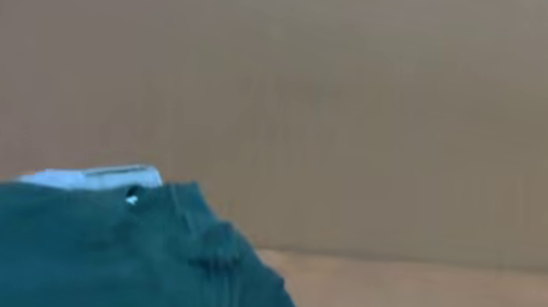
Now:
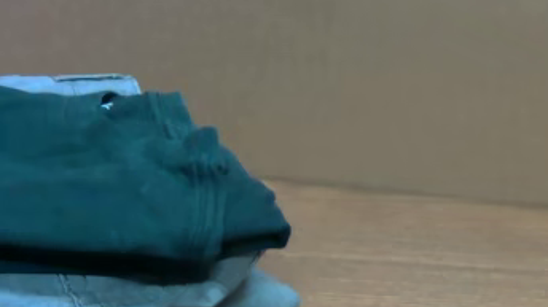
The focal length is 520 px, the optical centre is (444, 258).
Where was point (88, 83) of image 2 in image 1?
[114, 176]
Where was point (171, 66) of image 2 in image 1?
[187, 147]
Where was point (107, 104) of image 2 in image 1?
[132, 198]
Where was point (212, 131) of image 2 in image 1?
[228, 225]
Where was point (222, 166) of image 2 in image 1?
[236, 258]
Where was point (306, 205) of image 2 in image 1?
[311, 275]
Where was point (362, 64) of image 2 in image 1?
[366, 143]
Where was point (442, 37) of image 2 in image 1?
[440, 117]
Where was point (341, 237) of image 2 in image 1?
out of view
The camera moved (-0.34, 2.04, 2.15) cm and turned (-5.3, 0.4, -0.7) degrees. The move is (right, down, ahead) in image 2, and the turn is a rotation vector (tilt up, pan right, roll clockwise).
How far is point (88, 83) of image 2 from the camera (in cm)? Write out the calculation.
Match in image 1: (114, 176)
Lens distortion: too large to triangulate
Depth by eye: about 34.4 cm
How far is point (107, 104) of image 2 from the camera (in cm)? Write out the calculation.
Match in image 1: (132, 198)
Lens distortion: small
Without the rotation = (132, 198) rotated by (5.3, -0.4, 0.7) degrees = (123, 144)
Disparity in y = 144 - 104 = 40 px
Pixels from centre = 144 - 258 = -114 px
Depth = (focal length * move down - pixels from centre * move ahead) / disparity = (520 * 2.04 - (-114) * 2.15) / 40 = (1060.8 - (-245.1)) / 40 = 1305.9 / 40 = 32.6 cm
